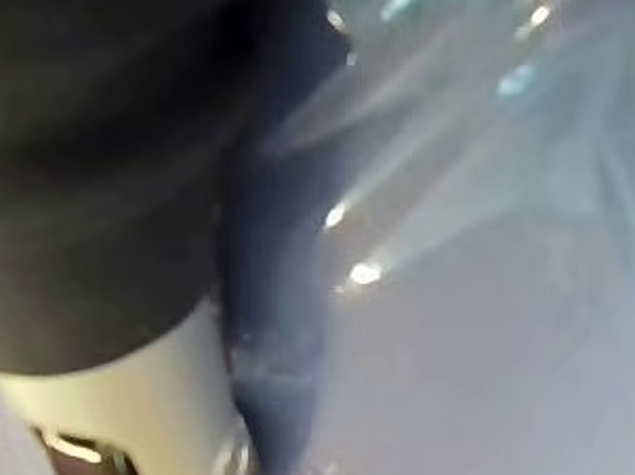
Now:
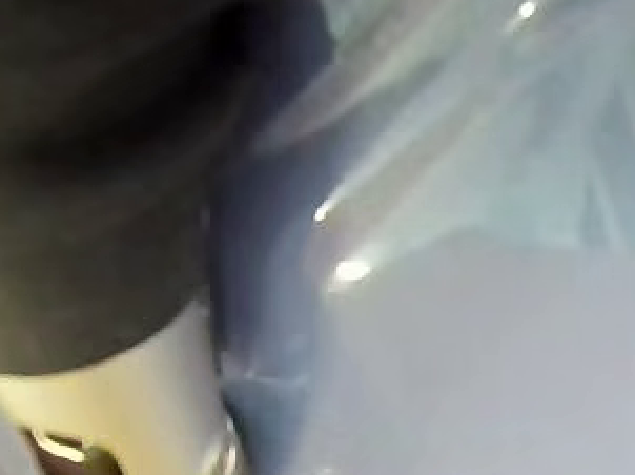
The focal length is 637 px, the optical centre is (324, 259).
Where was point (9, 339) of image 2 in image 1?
on the gripper
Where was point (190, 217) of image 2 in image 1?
on the gripper
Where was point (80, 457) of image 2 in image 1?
on the gripper
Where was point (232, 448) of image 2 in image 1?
on the gripper
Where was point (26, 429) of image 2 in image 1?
on the gripper
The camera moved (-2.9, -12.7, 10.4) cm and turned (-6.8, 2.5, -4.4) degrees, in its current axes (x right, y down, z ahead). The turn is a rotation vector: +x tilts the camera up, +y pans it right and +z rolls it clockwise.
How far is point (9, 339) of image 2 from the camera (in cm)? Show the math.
In image 1: it moves with the camera, so can't triangulate
Estimated depth ≈ 7.2 cm
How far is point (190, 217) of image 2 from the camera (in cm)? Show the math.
In image 1: it moves with the camera, so can't triangulate
Estimated depth ≈ 7.2 cm
